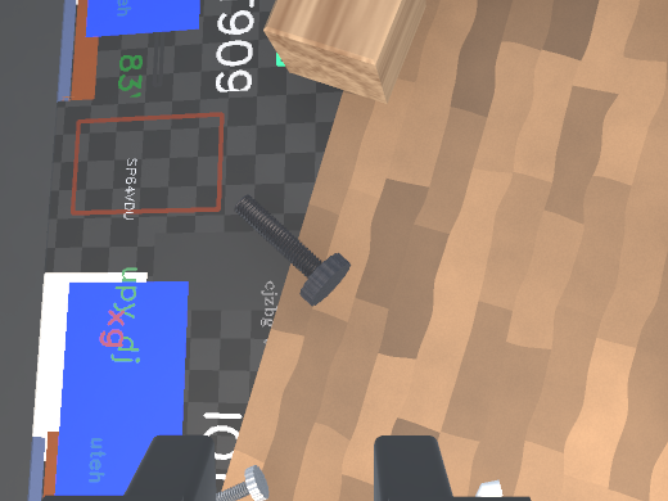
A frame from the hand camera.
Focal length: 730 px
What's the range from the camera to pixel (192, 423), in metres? 0.318
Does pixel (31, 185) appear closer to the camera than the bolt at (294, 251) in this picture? nope
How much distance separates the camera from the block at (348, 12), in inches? 11.0
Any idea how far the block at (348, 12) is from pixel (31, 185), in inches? 34.9
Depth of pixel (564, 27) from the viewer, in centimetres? 31.3
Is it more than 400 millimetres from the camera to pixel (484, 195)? nope
